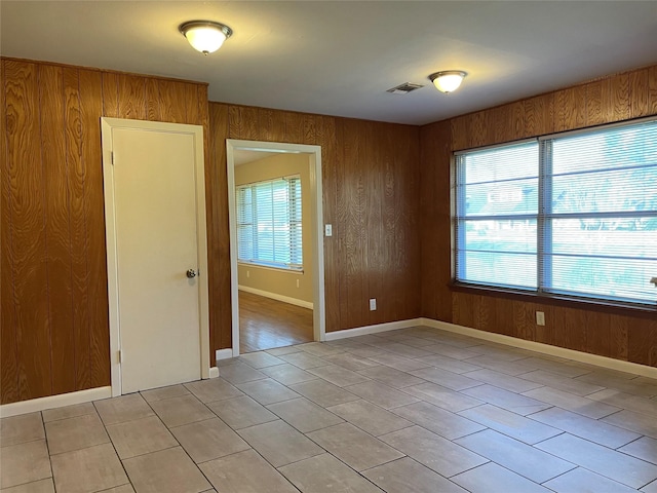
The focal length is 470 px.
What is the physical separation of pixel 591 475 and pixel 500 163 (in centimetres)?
332

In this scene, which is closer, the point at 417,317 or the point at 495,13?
the point at 495,13

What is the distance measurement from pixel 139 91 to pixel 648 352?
14.8 feet

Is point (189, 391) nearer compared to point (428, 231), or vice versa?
point (189, 391)

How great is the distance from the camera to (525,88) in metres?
4.19

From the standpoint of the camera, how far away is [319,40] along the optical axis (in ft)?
9.66

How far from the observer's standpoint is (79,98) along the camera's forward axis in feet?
11.1

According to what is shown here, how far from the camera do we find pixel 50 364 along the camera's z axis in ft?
10.9

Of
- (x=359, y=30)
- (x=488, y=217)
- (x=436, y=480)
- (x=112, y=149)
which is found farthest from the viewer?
(x=488, y=217)

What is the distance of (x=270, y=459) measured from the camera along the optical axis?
99.6 inches

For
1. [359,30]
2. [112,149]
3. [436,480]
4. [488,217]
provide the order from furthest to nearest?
[488,217], [112,149], [359,30], [436,480]

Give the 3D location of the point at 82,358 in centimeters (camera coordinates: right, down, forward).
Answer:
(-181, 83, 344)

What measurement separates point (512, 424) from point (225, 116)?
3591 millimetres

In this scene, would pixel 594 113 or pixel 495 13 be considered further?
pixel 594 113

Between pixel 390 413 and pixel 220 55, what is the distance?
2.69m

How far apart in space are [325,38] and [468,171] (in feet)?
9.49

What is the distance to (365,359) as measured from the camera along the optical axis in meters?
4.40

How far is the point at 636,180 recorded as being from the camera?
3773 millimetres

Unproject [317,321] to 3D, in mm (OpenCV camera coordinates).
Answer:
(-119, 836, 5176)

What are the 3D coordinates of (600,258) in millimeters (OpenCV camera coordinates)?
(2358, 103, 4055)

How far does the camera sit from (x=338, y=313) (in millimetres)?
5273

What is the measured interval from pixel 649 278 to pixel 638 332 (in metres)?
0.45

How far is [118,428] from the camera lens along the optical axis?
9.72 ft
